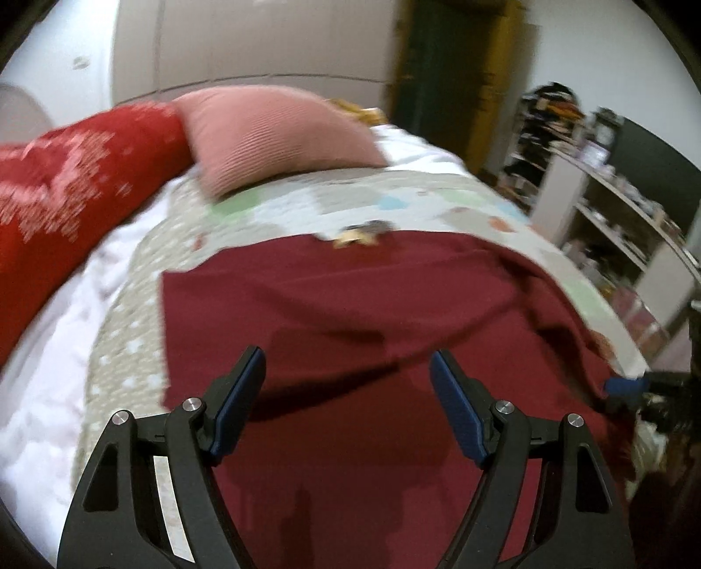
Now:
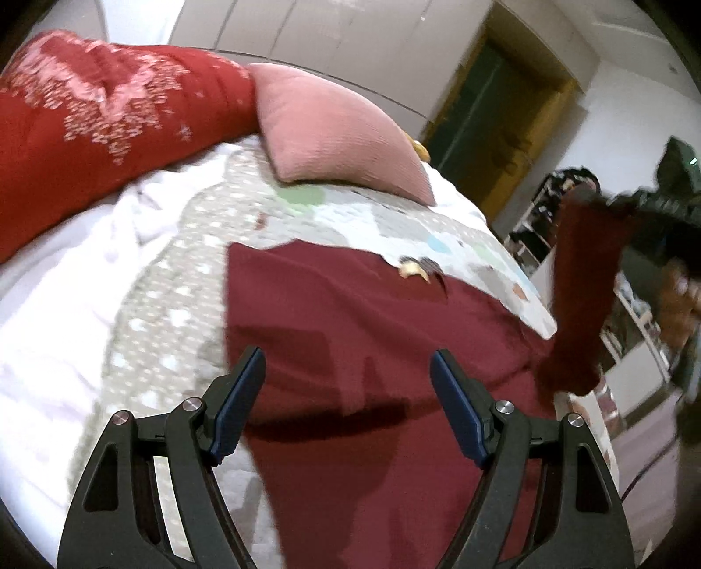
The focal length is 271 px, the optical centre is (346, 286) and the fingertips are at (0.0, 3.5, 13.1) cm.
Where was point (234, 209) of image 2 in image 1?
[174, 240]
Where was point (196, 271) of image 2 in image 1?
[144, 305]
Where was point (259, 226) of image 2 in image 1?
[197, 247]
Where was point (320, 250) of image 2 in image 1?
[246, 250]
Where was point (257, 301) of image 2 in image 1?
[190, 315]
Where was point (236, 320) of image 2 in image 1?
[173, 337]
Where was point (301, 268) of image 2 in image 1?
[225, 274]
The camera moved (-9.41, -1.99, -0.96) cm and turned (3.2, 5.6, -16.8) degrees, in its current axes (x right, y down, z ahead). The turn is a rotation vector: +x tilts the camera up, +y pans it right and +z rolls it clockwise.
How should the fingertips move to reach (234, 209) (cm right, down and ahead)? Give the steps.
Same point in image 1: (174, 240)
Lens distortion: too large to triangulate
Depth by eye ≈ 28.8 cm
Right of the camera ≈ -13.1 cm
Down from the camera ≈ -8.9 cm
From the fingertips = (right, down, depth) − fingertips = (-13.1, -8.9, 28.8) − (0.0, 3.5, 13.1) = (-13.1, -12.4, 15.7) cm
Between the fingers? no
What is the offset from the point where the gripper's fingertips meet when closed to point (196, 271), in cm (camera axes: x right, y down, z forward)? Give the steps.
Same point in image 1: (144, 305)
Lens distortion: too large to triangulate
Depth by eye ≈ 21.0 cm
Right of the camera ≈ -13.1 cm
Down from the camera ≈ -1.3 cm
From the fingertips = (right, down, depth) − fingertips = (-13.1, -1.3, 21.0) − (0.0, 3.5, 13.1) = (-13.1, -4.8, 7.9) cm
Between the fingers? no
